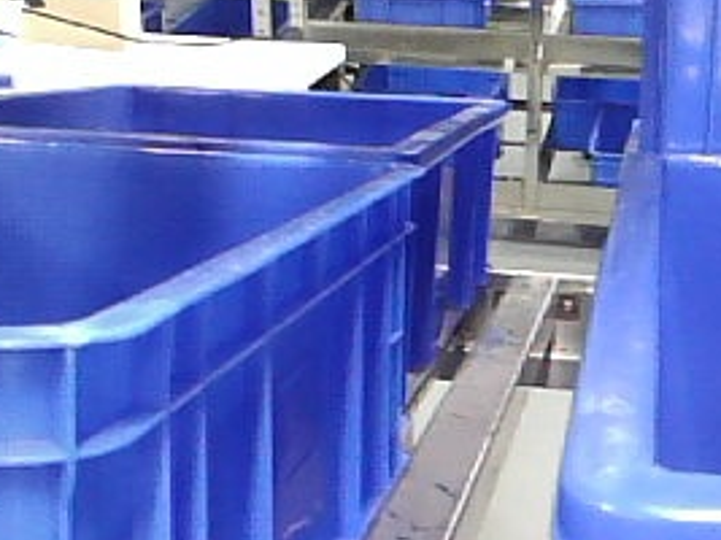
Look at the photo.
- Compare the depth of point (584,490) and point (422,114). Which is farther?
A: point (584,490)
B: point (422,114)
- B
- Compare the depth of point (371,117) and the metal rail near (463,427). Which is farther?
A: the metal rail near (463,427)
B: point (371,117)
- B
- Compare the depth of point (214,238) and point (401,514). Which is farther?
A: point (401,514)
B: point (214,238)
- B
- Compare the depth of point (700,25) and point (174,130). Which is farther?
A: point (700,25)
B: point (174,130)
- B
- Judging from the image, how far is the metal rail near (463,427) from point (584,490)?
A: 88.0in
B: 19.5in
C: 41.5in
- B
